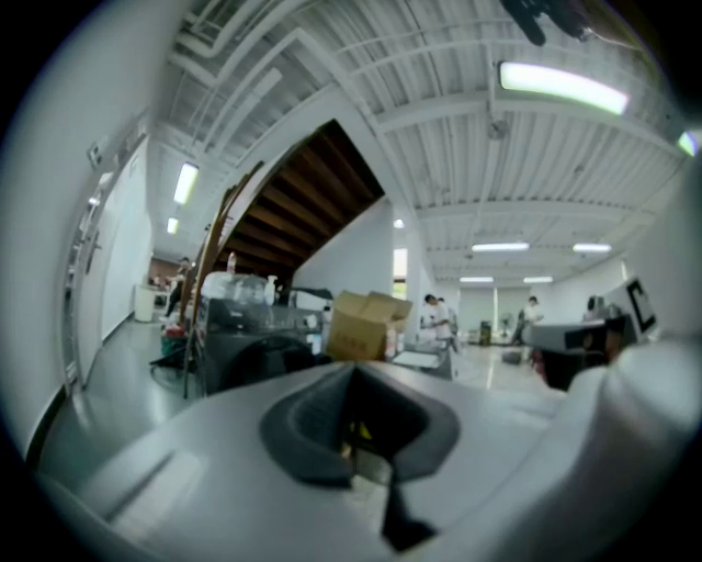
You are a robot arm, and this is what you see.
(1) closer one? the spot at pixel (452, 242) / the spot at pixel (272, 188)
Solution: spot at pixel (272, 188)
(2) At what distance from the camera does the spot at pixel (474, 272) appear (metres)? Round it.
Solution: 4.7
(3) Calculate the distance from the spot at pixel (474, 272) to the spot at pixel (205, 212). Report lengths in metres. Round it.
Solution: 7.3
(4) How much extra depth does the spot at pixel (298, 290) have over the spot at pixel (363, 154) (metres)? Round it.
Solution: 0.5
(5) What's the spatial distance between the spot at pixel (363, 154) and the spot at pixel (452, 242) (metres)? Round it.
Solution: 3.2
(6) For my depth test, please say which of the spot at pixel (456, 191) and the spot at pixel (205, 212) is the farther object.
Solution: spot at pixel (205, 212)
(7) Please compute the straight-line distance between the spot at pixel (272, 188) and the spot at pixel (456, 191). Report lengths in metres. Round it.
Solution: 2.4
